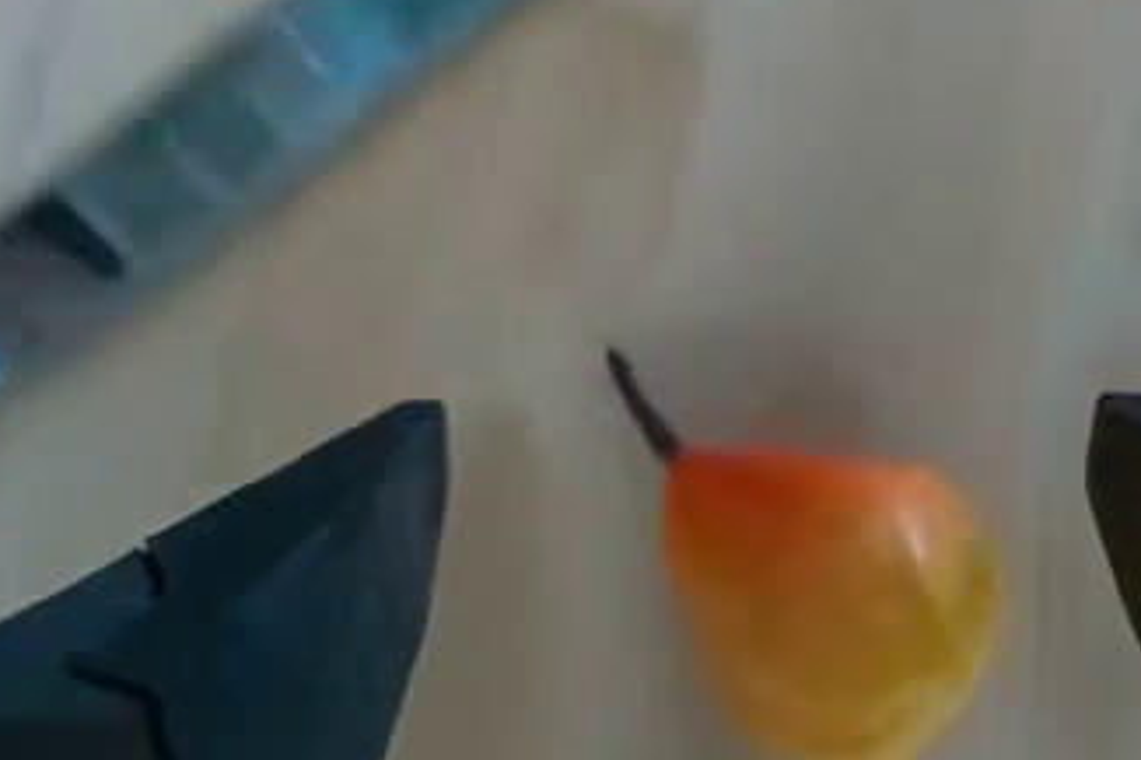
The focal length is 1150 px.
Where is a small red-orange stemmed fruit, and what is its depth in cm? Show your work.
Position in the image: (827, 551)
Edges: (725, 702), (817, 456)
Span in the image = sqrt((817 - 725)^2 + (702 - 456)^2) = 263 px
Physical span: about 2.4 cm
Distance from the camera = focal length * physical span / span in the image = 1150 * 2.4 / 263 = 10.5 cm
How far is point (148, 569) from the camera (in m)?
0.073
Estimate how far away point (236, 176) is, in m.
0.130
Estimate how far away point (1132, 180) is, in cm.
13.0
